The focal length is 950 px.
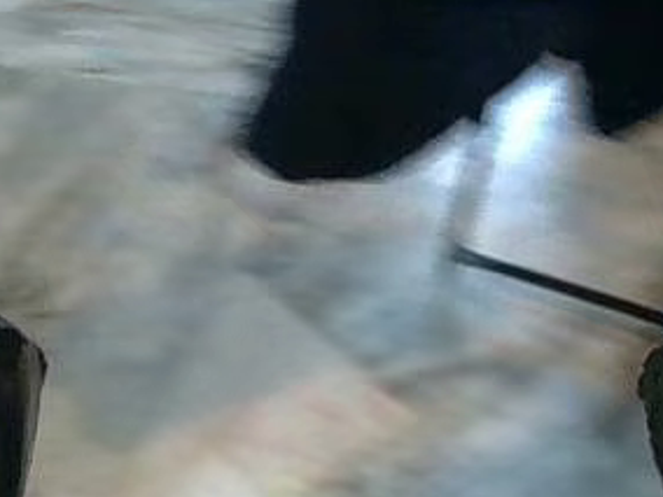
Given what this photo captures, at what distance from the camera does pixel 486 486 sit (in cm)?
98.3

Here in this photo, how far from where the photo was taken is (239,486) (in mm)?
962

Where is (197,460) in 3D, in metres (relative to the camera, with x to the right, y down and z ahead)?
(-0.142, 0.226, 0.986)

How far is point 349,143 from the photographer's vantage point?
0.67 m

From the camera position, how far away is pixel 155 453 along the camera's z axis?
989 mm

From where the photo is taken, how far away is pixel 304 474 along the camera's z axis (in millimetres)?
982

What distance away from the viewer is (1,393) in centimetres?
8.8

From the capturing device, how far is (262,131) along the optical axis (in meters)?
0.66

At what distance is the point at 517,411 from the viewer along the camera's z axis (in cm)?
107.3

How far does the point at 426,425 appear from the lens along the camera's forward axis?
104.8 centimetres

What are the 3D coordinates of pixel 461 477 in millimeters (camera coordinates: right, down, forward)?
(136, 241, 992)
